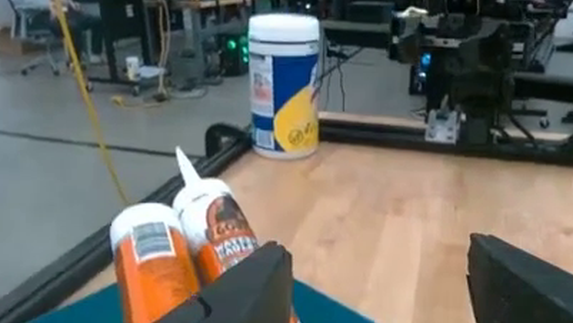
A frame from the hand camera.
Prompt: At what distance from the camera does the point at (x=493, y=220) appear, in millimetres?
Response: Estimated at 539 millimetres.

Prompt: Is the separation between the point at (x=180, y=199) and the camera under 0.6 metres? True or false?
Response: True.

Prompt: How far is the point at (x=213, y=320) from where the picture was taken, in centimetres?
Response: Depth: 6.7 centimetres.

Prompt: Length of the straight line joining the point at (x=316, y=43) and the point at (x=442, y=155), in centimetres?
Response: 27.0 centimetres or so.

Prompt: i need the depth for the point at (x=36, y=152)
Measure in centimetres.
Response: It's roughly 319.8 centimetres from the lens.

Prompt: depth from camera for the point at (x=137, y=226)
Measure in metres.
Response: Close to 0.319 metres.

